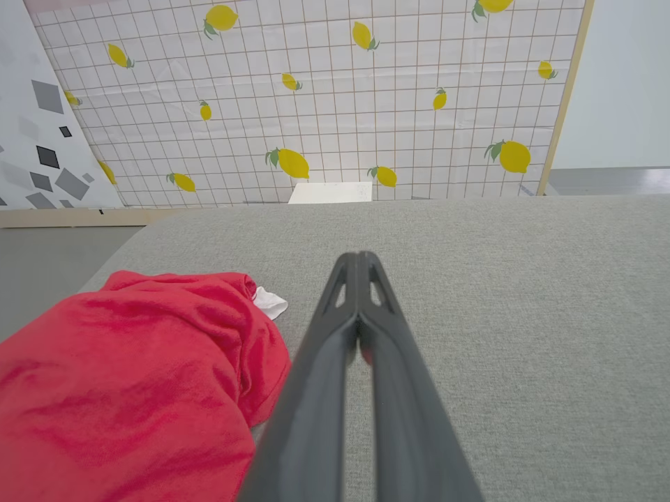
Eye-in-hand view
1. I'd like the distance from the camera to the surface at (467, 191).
0.941 m
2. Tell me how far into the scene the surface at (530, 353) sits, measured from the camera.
0.240 m
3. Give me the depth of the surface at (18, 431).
0.156 m
